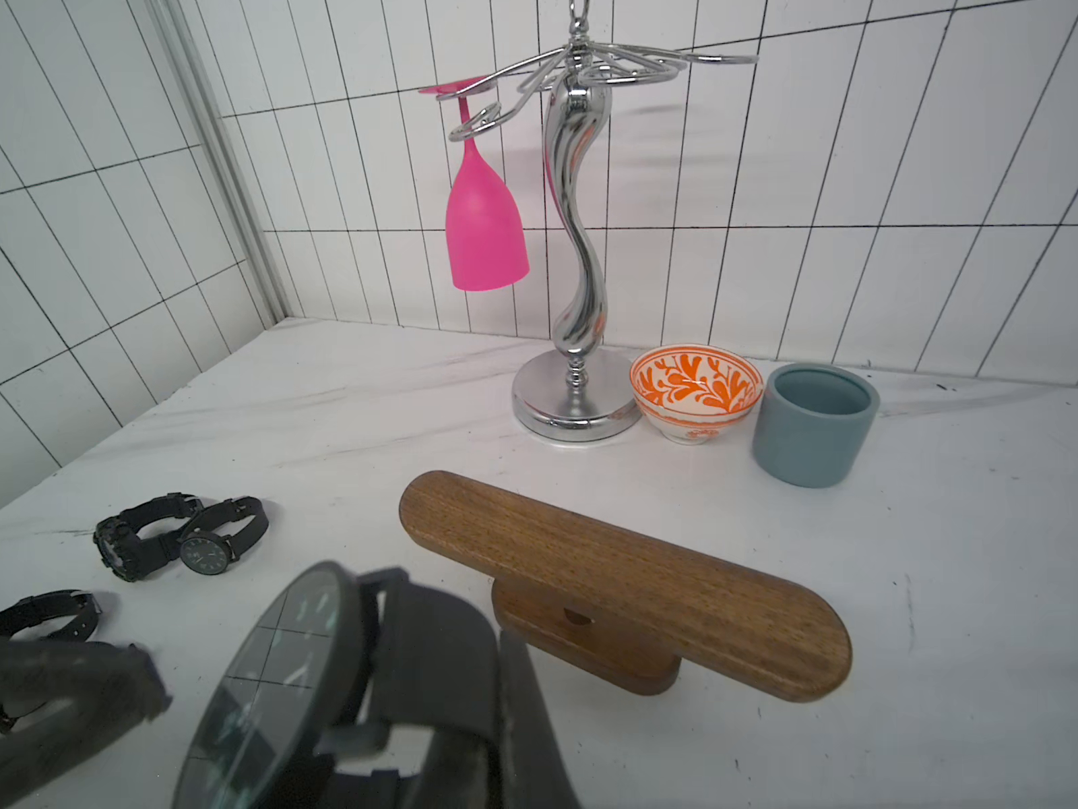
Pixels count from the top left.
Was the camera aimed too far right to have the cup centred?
no
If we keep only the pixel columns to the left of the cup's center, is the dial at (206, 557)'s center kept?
yes
